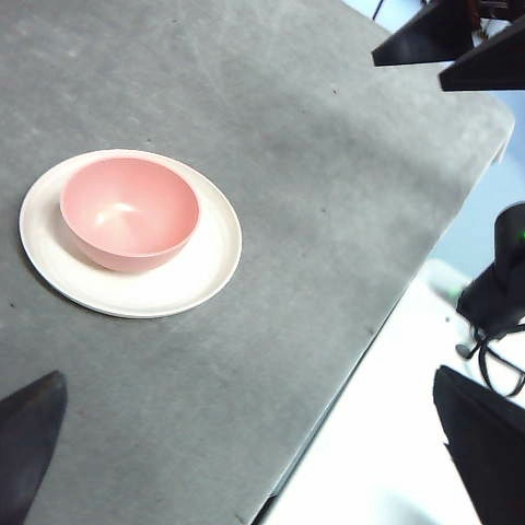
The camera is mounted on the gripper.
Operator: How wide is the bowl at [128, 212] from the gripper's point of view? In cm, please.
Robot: 11.8
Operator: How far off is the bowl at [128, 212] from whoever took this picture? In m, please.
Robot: 0.488
